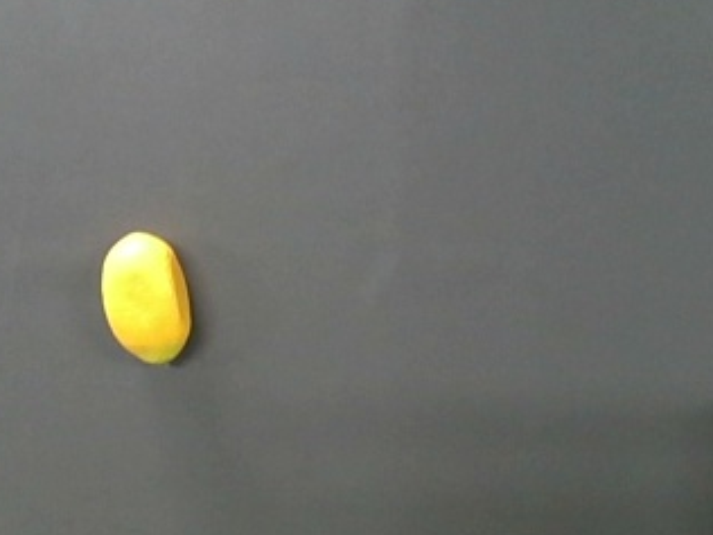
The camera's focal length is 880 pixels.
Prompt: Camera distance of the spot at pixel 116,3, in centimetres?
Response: About 55.0 cm.

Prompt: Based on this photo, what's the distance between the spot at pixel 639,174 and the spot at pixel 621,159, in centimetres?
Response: approx 1.6 cm

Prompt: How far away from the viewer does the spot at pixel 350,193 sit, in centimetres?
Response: 57.0 cm, roughly.

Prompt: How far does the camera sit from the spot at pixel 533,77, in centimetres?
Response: It's roughly 56.5 cm from the lens.

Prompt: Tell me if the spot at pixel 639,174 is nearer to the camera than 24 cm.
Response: No.

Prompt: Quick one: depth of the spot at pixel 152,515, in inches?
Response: Roughly 23.4 in.

